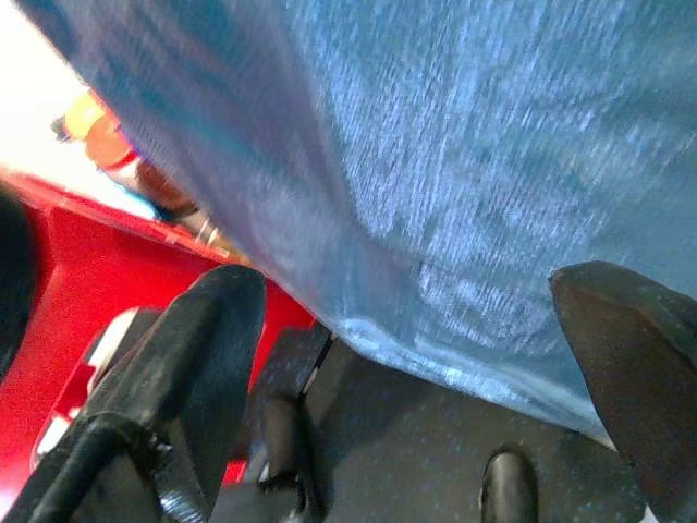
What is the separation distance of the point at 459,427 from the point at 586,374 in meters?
0.582

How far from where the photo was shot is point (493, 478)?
0.606 m

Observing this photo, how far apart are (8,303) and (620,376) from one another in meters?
0.359

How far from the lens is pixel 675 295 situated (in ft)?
0.243

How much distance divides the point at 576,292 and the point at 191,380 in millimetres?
76

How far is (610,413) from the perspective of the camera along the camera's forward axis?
83mm

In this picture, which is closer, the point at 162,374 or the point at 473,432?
the point at 162,374

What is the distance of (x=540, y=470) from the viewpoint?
1.943 feet

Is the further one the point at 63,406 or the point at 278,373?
the point at 278,373

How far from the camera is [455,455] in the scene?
61.8cm

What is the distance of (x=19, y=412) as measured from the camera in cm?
33.6

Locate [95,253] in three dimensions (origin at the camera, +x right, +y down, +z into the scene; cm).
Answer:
(-21.2, -0.3, 36.6)

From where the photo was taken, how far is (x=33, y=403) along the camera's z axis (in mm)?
344

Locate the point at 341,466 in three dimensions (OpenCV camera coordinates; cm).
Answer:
(-1.2, 32.2, 67.2)

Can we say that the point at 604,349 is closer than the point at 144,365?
No

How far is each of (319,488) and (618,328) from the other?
2.283 feet

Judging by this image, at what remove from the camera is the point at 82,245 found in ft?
1.171
